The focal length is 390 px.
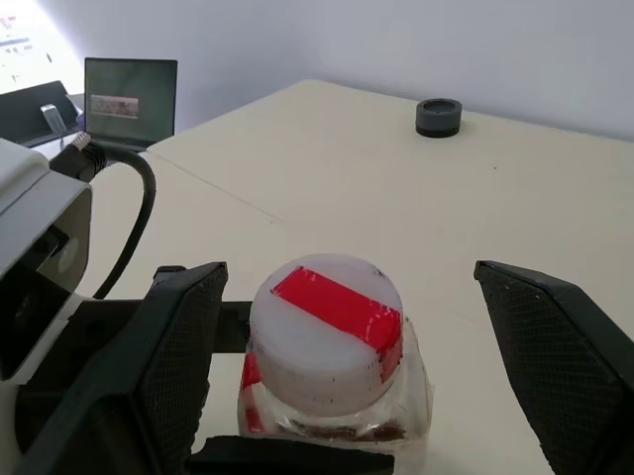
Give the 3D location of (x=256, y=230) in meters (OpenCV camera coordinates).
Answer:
(-0.060, -0.009, 0.439)

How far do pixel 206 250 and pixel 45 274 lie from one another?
31.0cm

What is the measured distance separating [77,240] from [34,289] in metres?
0.018

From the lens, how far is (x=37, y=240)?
0.096 meters

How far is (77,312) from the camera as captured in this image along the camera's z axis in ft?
0.450

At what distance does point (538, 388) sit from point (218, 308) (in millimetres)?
71

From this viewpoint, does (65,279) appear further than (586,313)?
Yes

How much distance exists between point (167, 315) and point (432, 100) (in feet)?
1.958

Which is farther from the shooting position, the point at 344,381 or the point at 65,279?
the point at 65,279

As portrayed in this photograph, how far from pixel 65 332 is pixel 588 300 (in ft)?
0.489

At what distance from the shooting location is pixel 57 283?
12.0cm

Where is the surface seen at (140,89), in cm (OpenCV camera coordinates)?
(-41.6, -36.7, 95.3)

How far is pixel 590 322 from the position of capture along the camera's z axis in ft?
0.222

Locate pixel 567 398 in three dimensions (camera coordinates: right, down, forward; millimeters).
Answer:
(46, 28, 68)

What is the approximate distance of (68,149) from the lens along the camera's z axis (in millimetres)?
112

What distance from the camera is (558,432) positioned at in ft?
0.231

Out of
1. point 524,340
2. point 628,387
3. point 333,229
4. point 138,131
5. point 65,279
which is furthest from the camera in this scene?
point 138,131

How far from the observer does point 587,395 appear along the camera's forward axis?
0.209 ft

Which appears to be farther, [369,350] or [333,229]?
[333,229]

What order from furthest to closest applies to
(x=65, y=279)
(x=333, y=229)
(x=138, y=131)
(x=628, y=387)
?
(x=138, y=131) → (x=333, y=229) → (x=65, y=279) → (x=628, y=387)

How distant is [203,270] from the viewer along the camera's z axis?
0.304ft

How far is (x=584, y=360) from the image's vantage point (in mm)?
64

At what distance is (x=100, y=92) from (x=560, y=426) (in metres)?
1.147
